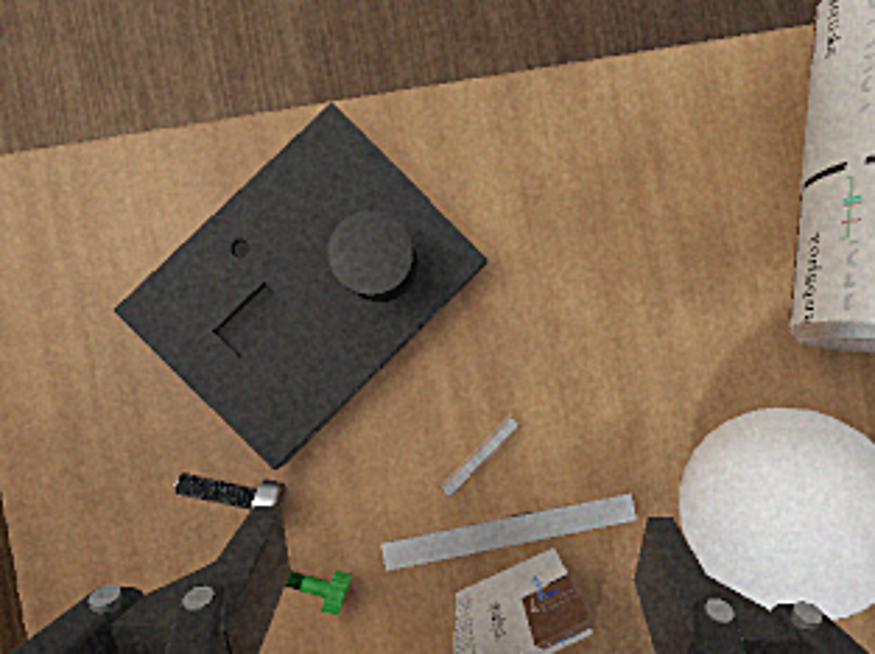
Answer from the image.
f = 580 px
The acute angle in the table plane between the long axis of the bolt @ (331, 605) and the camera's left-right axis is 17°.
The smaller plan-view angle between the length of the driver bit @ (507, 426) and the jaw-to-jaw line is 48°.
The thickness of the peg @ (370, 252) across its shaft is 0.03 m.
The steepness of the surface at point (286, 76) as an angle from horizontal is 0°.
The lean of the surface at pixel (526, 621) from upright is 0°.
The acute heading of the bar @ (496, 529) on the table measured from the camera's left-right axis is 10°.
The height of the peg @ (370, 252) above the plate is 0.02 m.
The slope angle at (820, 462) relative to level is 38°.
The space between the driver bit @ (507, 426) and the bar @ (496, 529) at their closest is 0.01 m.
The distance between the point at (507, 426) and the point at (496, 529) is 0.04 m.
